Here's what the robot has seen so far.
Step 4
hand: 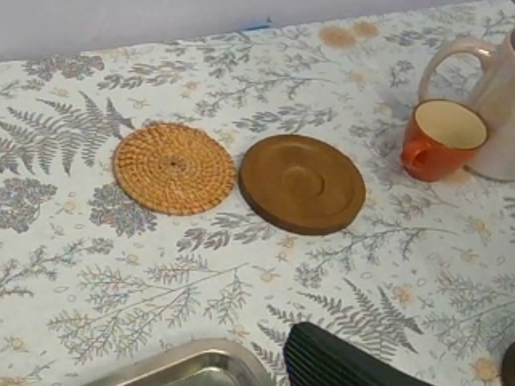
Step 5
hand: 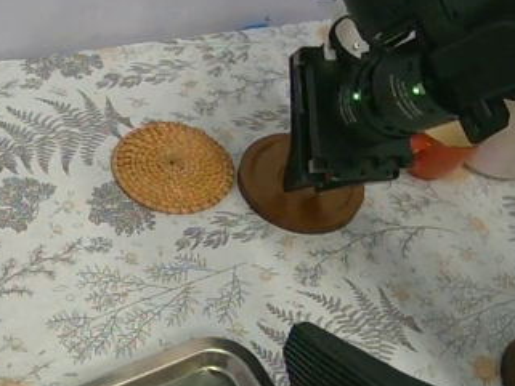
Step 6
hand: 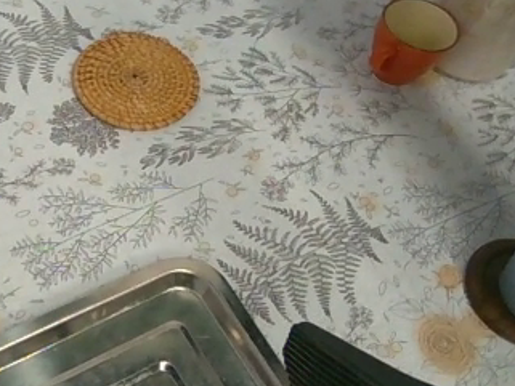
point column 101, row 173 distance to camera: 526 mm
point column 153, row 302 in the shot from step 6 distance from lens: 476 mm
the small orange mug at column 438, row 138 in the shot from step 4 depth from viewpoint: 648 mm
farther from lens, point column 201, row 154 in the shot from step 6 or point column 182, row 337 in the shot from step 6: point column 201, row 154 in the shot from step 6
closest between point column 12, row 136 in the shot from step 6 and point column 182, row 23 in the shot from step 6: point column 12, row 136 in the shot from step 6
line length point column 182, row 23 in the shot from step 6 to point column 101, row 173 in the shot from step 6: 187 mm
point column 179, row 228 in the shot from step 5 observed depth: 570 mm
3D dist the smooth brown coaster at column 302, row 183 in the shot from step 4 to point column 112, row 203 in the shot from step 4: 169 mm
